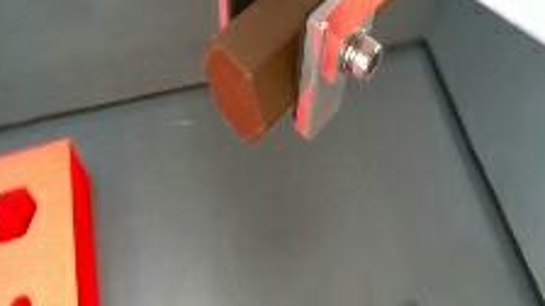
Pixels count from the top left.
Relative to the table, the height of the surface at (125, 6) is 5.7 cm.
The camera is 32.1 cm above the table.
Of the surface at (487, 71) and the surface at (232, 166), the surface at (232, 166) is lower.
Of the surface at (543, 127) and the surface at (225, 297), the surface at (225, 297) is lower.
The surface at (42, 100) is 1.5 cm above the table.
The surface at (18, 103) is 1.7 cm above the table.
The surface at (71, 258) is 5.0 cm above the table.
